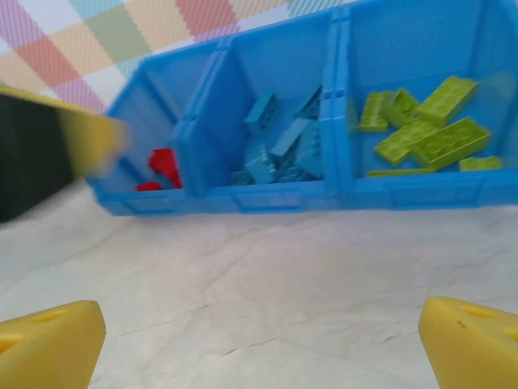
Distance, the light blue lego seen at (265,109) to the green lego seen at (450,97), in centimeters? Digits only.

22.3

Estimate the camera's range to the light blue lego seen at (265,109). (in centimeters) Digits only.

44.2

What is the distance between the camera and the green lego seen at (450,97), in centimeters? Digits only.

35.2

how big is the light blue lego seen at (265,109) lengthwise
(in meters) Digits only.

0.068

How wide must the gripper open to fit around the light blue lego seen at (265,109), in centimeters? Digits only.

3.3

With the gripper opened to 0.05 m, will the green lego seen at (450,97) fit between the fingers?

yes

